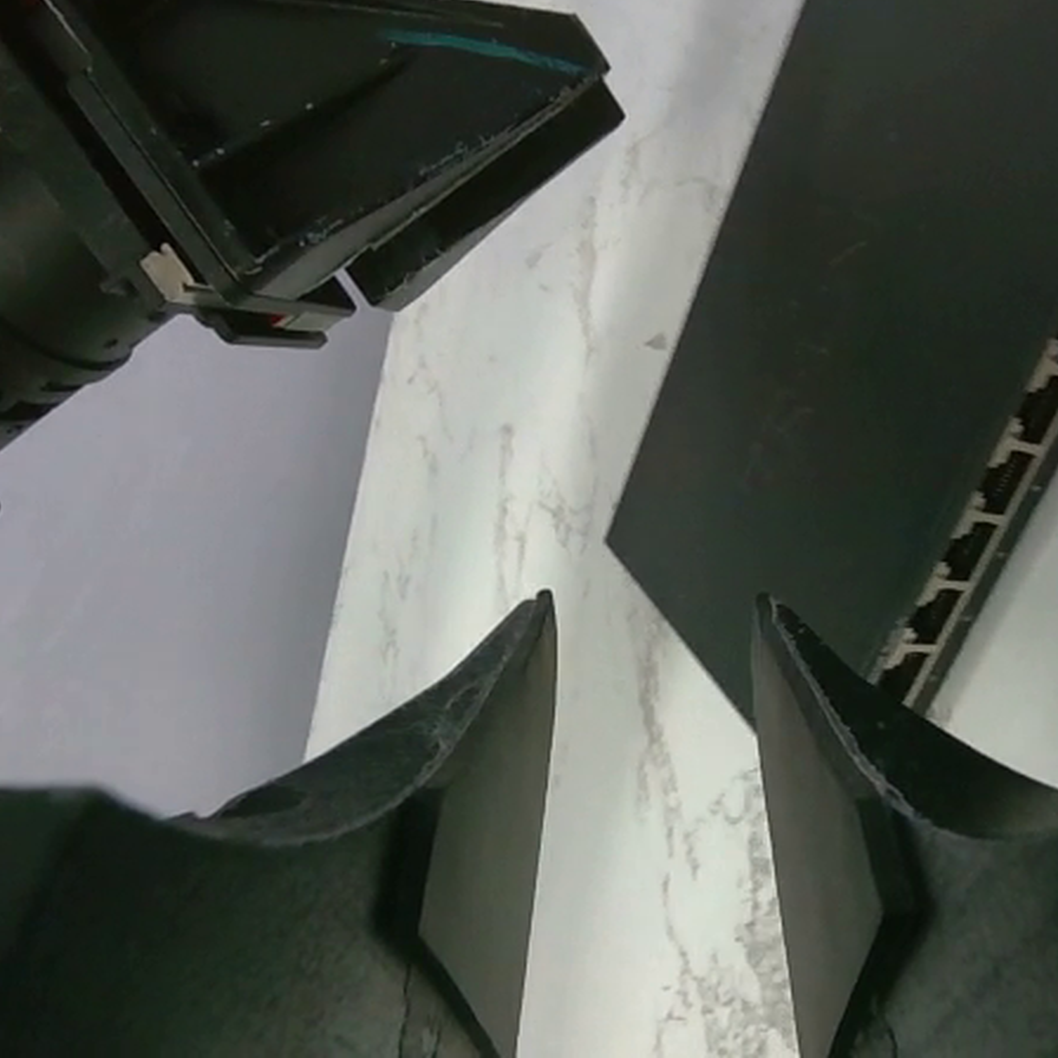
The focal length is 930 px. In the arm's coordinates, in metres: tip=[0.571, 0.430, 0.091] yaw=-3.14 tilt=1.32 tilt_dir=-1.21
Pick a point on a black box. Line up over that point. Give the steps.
Black box: at (1002, 119)
Going straight down, the gripper lands at: (882, 642)
Gap right in the image ≈ 0.045 m
Gap up in the image ≈ 0.086 m
Image right, in the arm's axes = (cos(yaw), sin(yaw)) = (cos(-3.14), sin(-3.14)) = (-1.000, -0.002)
Image up, in the arm's axes = (-sin(yaw), cos(yaw)) = (0.002, -1.000)
Move = gap right × image right + gap up × image up = 0.045 × (-1.000, -0.002) + 0.086 × (0.002, -1.000) = (-0.045, -0.086) m
New position = tip + move = (0.571, 0.430) + (-0.045, -0.086) = (0.526, 0.344) m
Distance to move = √((-0.045)² + (-0.086)²) = 0.097 m
Lined up before the move (within 0.02 m)? 0.097 ≥ 0.02, so no
